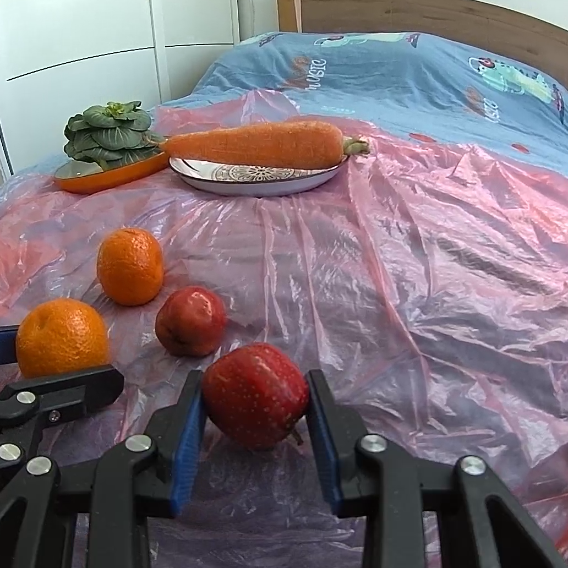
Query: Sweeping across the image from its right edge, which of the red apple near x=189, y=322 or the large orange near x=64, y=335 would the gripper draw level with first?
A) the red apple
B) the large orange
Result: A) the red apple
Query: Is the pixel column number of the red apple higher than that of the image's centre column?
A) yes
B) no
Result: B) no
Query: Which half of a mirrored copy of this photo contains the large orange near x=64, y=335, right or left?
A) right
B) left
Result: A) right
